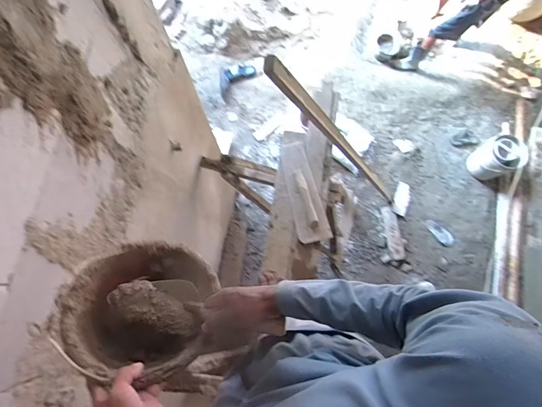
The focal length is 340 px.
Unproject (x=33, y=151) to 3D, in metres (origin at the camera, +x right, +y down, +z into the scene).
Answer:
(-0.434, -0.095, 0.620)

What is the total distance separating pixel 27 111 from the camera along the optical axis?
0.58 metres

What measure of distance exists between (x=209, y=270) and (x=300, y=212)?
3.160ft

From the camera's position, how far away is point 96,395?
19.28 inches

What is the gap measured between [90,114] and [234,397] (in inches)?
24.82

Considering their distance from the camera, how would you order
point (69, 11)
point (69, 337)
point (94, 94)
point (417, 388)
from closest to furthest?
point (417, 388) < point (69, 337) < point (69, 11) < point (94, 94)

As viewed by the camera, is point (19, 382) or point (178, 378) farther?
point (178, 378)

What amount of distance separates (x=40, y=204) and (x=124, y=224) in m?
0.36

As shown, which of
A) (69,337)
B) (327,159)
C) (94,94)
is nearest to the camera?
(69,337)

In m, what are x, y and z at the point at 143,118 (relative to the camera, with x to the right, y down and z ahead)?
(-0.376, -0.250, 0.999)

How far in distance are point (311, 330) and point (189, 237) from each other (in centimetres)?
141.1

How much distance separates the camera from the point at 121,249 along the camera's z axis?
627 mm

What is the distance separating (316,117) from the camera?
1.41m

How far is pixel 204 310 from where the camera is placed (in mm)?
575

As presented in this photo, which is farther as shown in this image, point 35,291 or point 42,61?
point 35,291

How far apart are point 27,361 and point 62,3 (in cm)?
71.1

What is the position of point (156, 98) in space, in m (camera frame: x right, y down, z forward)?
(-0.362, -0.333, 1.074)

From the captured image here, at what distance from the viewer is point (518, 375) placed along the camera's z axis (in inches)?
7.20

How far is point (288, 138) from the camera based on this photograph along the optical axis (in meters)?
1.71

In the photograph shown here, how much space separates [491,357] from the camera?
0.19 m

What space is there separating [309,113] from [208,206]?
1016 mm

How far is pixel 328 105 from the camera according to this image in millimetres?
1768

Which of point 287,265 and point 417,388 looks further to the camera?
point 287,265
